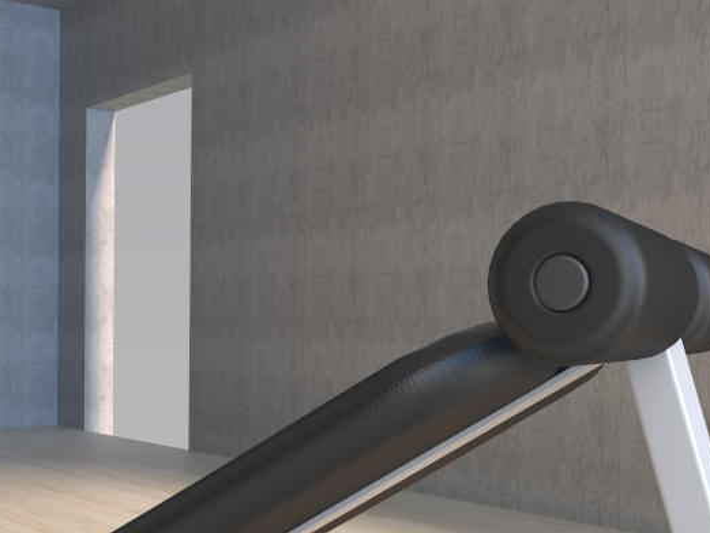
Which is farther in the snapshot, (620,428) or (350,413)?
(620,428)

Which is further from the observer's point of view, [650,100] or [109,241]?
[109,241]

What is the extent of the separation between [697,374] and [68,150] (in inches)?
211

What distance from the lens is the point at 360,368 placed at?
5.32 metres

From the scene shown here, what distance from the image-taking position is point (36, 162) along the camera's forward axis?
8.16 meters

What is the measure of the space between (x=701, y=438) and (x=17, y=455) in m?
5.90

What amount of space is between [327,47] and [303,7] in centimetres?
31

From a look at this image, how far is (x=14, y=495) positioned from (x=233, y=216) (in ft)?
6.60

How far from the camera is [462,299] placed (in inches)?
187

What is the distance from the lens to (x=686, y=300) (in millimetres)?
687

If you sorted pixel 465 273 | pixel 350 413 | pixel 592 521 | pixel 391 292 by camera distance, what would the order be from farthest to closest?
pixel 391 292 > pixel 465 273 > pixel 592 521 > pixel 350 413

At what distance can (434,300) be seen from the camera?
16.1ft

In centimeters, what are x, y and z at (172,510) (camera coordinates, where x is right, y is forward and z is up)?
(-11, 72, -15)

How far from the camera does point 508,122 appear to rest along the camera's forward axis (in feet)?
15.0

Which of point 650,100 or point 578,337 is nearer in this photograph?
point 578,337

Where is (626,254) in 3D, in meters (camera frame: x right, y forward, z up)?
(0.13, 0.58, 0.01)

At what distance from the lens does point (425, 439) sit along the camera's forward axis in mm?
749

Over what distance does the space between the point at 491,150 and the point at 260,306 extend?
5.94ft

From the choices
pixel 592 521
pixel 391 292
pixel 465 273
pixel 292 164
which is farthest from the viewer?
pixel 292 164

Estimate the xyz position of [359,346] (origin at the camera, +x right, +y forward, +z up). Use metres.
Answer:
(0.02, 5.33, -0.36)

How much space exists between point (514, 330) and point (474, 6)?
14.2 feet

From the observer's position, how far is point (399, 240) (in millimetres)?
5116

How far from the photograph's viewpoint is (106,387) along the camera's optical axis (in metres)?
7.89
